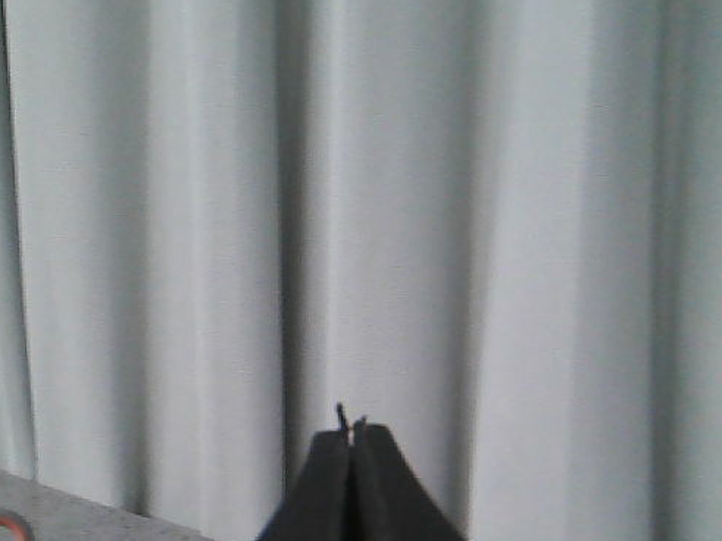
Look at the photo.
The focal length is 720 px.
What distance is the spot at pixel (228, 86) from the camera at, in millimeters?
513
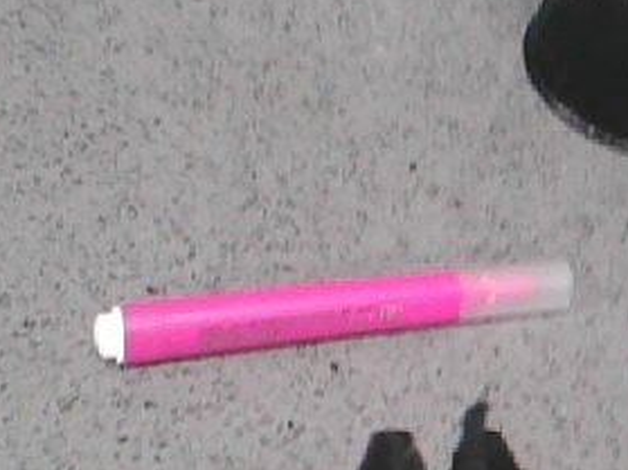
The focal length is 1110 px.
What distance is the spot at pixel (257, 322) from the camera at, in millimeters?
297
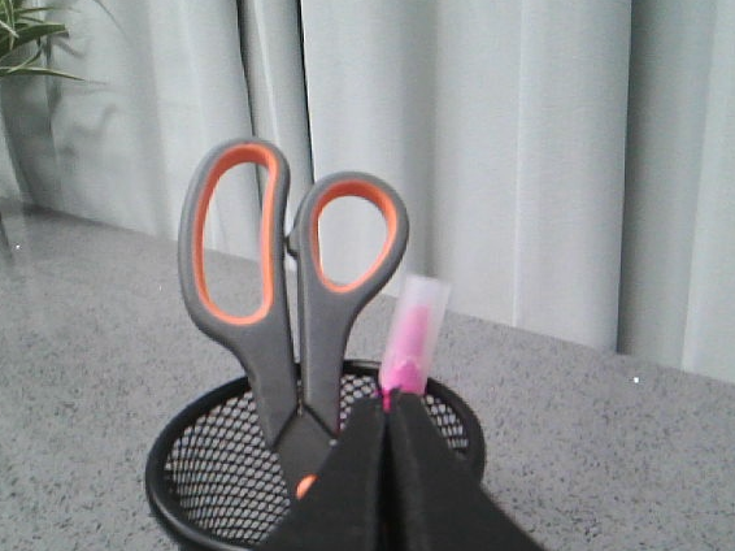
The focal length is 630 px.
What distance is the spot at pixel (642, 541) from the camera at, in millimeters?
268
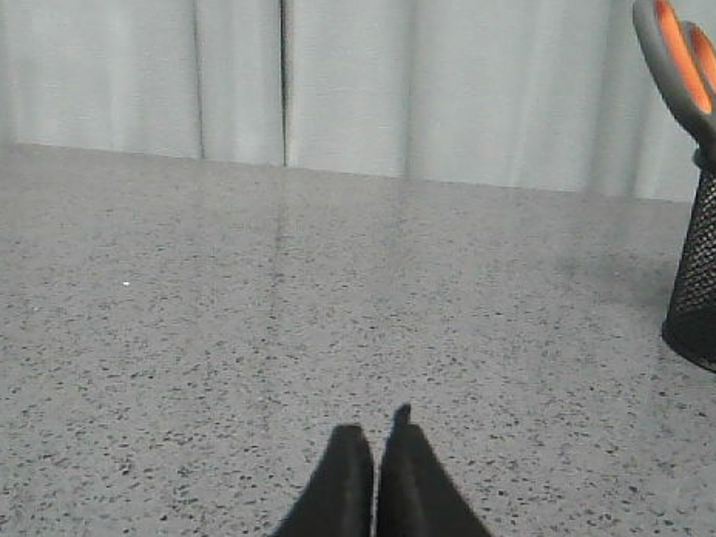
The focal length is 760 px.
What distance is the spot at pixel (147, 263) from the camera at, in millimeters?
444
